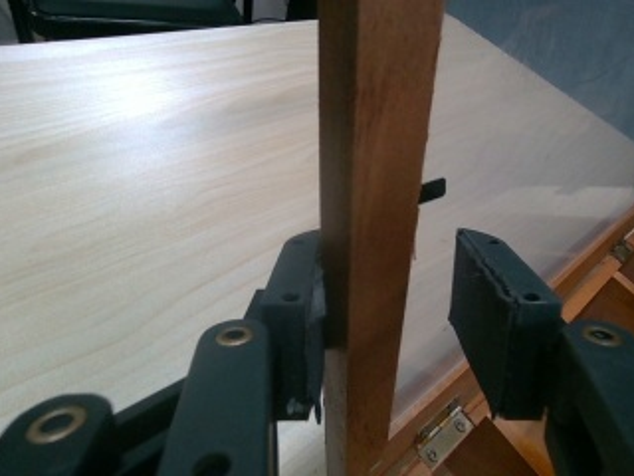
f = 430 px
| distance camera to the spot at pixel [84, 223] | 23.2 cm |
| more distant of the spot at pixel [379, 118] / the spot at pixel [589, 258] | The spot at pixel [589, 258] |
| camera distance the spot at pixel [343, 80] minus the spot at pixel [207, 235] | -18.4 cm |
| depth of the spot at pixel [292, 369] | 7.4 cm |
